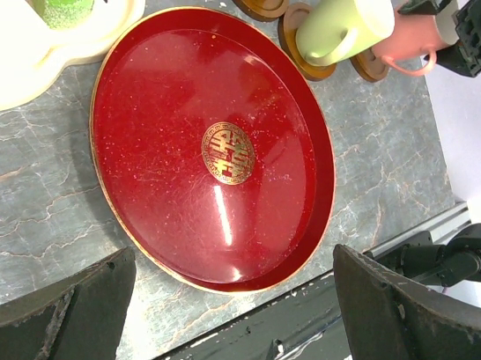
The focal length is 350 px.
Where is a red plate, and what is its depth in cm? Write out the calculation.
Pixel: (211, 149)
Edges: (146, 18), (278, 282)
Size in pixels = √((278 − 146)² + (282 − 18)²) = 295 px
True size ≈ 29.3 cm
Depth = focal length × true size ÷ size in pixels = 350 × 29.3 ÷ 295 = 34.8 cm
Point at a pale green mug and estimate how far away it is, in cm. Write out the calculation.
Pixel: (341, 28)
Edges: (296, 33), (391, 33)
Size in pixels = 391 − 296 = 95 px
True size ≈ 11.9 cm
Depth = focal length × true size ÷ size in pixels = 350 × 11.9 ÷ 95 = 43.8 cm
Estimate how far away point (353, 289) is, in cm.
12.5
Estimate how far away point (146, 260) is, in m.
0.316
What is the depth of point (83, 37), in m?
0.296
